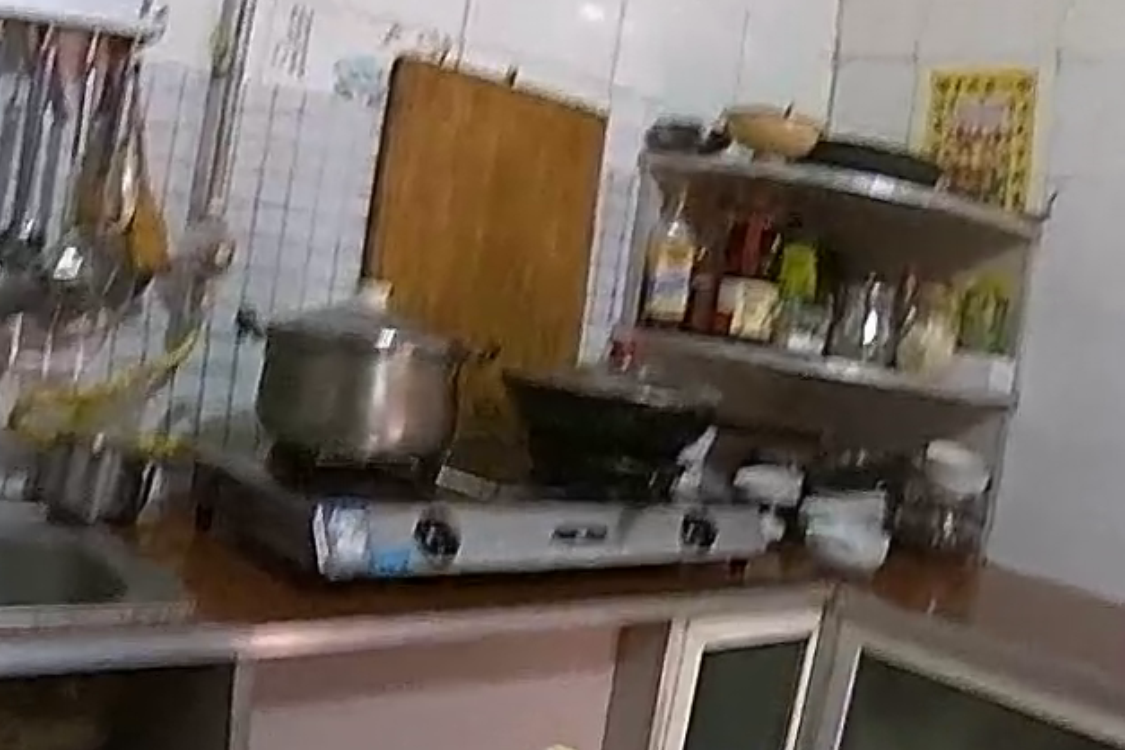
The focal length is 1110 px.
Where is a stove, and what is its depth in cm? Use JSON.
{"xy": [479, 510], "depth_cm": 124.6}
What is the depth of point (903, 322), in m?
1.88
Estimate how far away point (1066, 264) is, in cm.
184.5
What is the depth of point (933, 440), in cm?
204.3
